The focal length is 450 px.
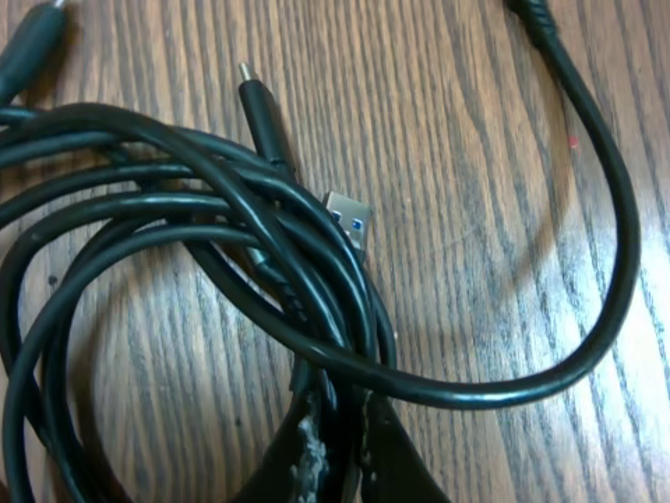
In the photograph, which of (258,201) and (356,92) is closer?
(258,201)

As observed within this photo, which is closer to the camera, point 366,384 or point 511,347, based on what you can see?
point 366,384

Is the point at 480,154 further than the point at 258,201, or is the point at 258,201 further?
the point at 480,154

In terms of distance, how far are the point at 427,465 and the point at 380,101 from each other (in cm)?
9.8

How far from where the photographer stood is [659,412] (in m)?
0.12

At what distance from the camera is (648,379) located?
118 millimetres

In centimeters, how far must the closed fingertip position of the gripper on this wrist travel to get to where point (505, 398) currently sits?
3.3

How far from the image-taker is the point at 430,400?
79mm

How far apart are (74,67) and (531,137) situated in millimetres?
127

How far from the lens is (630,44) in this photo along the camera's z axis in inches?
4.96

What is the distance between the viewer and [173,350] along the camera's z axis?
4.71 inches

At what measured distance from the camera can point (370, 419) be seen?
0.255 ft

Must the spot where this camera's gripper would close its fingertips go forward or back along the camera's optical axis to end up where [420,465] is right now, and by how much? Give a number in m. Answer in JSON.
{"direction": "back", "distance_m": 0.032}

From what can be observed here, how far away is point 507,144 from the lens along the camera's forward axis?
4.87 inches

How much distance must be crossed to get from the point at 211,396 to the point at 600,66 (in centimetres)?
14.1

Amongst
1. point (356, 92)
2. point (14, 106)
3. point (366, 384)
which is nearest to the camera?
point (366, 384)

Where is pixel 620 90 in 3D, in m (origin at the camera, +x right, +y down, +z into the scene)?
(0.081, -0.046, 0.125)

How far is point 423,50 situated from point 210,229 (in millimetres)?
79

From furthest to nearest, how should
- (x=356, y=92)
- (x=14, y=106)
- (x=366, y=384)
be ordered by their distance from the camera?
(x=356, y=92) → (x=14, y=106) → (x=366, y=384)

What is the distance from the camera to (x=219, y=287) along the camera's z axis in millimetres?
96

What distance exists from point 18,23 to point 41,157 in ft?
0.17

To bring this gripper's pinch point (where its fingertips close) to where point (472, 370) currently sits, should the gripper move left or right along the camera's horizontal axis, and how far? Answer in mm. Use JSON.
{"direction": "right", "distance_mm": 34}

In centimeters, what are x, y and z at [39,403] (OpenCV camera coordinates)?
(-7.1, 3.7, 11.2)

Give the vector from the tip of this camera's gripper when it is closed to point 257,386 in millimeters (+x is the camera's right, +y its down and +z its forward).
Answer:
(-23, 1, 24)

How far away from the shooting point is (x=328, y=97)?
12.5cm

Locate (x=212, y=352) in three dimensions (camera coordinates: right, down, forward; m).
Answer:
(-0.032, 0.026, 0.120)
